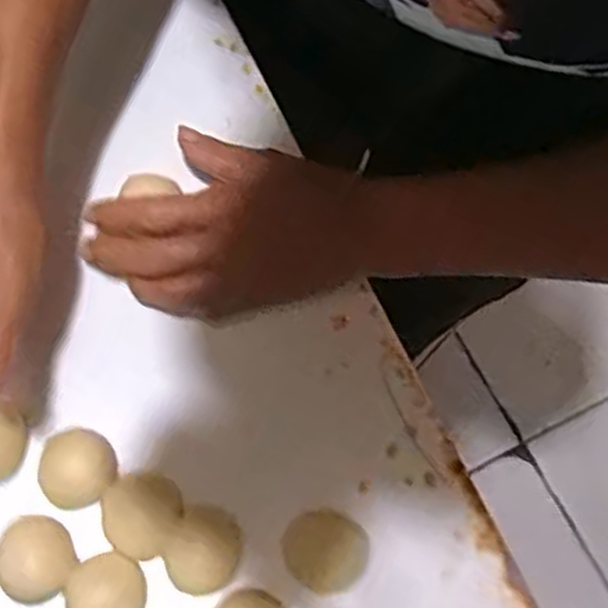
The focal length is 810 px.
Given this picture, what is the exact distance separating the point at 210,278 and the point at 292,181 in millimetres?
73

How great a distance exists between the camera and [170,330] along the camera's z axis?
0.504 meters

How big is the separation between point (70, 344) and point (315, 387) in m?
0.154

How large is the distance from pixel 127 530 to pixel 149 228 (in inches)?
6.74

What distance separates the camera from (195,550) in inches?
17.62

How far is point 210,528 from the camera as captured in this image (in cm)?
45.2

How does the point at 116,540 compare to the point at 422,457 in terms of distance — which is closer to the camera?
the point at 116,540

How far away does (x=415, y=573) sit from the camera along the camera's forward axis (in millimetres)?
477

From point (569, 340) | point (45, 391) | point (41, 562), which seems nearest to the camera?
point (41, 562)

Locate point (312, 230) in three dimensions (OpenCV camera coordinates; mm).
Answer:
(3, -42, 461)

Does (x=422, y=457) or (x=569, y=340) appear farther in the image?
(x=569, y=340)

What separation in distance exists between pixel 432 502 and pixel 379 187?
188mm

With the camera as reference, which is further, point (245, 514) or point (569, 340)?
point (569, 340)

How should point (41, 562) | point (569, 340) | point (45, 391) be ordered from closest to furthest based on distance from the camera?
point (41, 562) → point (45, 391) → point (569, 340)

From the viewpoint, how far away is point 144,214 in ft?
1.500

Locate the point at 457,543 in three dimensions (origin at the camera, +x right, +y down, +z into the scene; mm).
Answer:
(86, 138, 487)

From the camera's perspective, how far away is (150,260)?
18.48 inches

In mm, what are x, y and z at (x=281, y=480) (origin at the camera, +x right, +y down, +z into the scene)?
(-15, 104, 484)

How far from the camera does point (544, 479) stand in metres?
1.301

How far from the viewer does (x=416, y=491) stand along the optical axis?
493 millimetres

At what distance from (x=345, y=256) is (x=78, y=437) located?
0.185 meters

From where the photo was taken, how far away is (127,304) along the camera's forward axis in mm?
499

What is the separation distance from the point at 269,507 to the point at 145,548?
76mm
